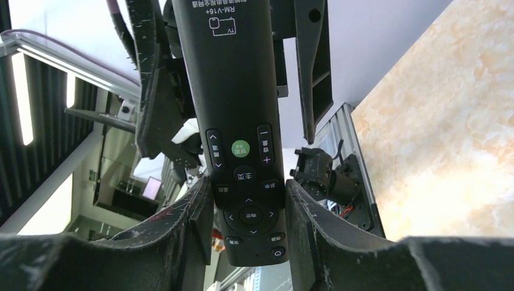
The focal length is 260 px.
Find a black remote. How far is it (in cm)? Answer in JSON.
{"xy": [225, 26], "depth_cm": 10.5}
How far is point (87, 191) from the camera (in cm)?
398.4
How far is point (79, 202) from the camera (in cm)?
397.2
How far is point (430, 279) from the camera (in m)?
0.031
